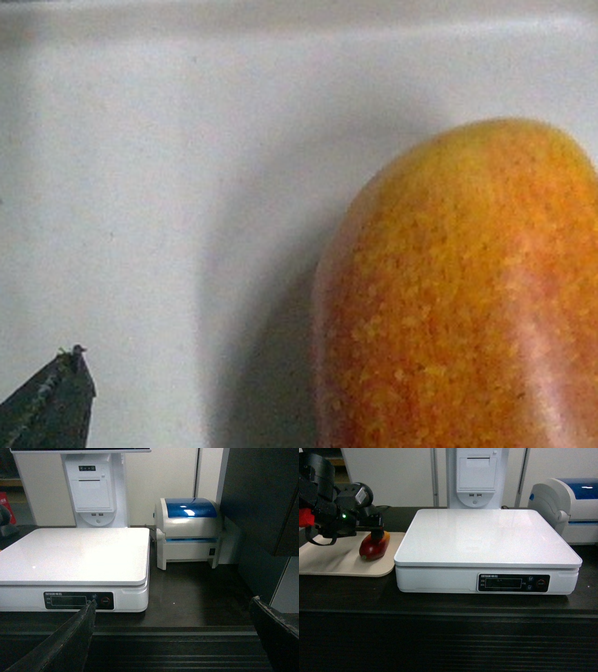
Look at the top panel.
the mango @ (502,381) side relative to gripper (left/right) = Right
